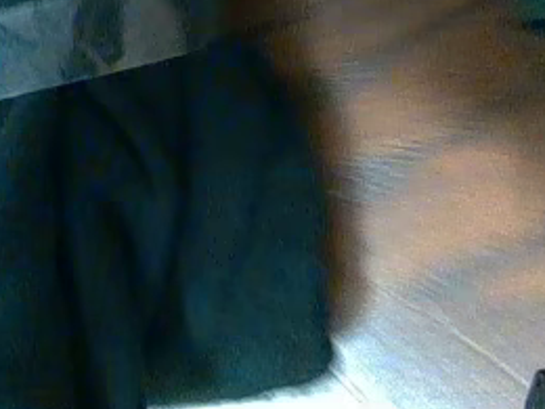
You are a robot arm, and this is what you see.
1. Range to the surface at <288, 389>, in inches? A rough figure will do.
6 in
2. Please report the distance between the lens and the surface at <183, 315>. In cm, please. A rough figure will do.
14 cm
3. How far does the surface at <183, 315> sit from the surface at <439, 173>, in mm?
59 mm
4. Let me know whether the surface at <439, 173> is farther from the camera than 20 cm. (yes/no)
no
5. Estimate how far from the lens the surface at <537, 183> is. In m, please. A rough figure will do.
0.13 m
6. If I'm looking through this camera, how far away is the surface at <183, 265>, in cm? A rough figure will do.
14 cm
